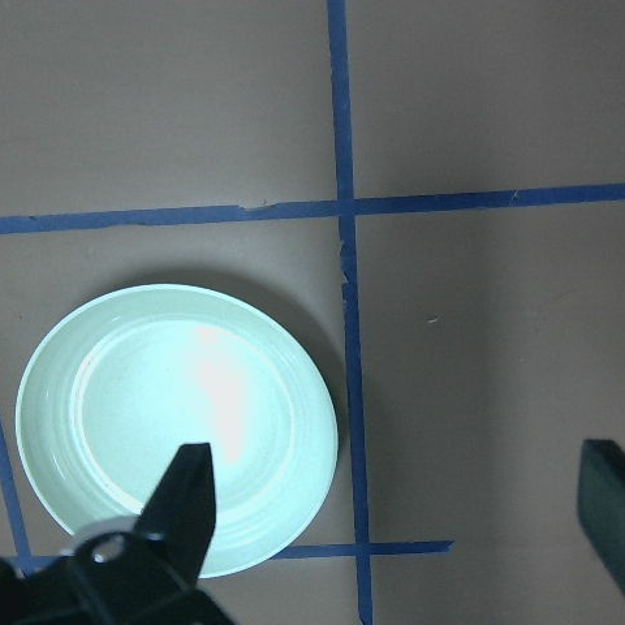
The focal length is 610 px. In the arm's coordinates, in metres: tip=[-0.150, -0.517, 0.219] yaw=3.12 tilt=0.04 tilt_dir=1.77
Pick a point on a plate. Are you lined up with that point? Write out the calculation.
Plate: pixel (156, 367)
Going straight down, the gripper lands at: (374, 286)
Gap right in the picture: about -0.138 m
Gap up in the picture: about -0.049 m
Picture right, in the arm's axes = (cos(yaw), sin(yaw)) = (cos(3.12), sin(3.12)) = (-1.000, 0.022)
Picture up, in the arm's axes = (-sin(yaw), cos(yaw)) = (-0.022, -1.000)
Move = gap right * picture right + gap up * picture up = -0.138 * (-1.000, 0.022) + (-0.049) * (-0.022, -1.000) = (0.139, 0.046) m
Target = tip + move = (-0.150, -0.517) + (0.139, 0.046) = (-0.011, -0.471) m
Length of the move = sqrt(0.139^2 + 0.046^2) = 0.146 m
Lined up (within 0.02 m)? 0.146 >= 0.02, so no
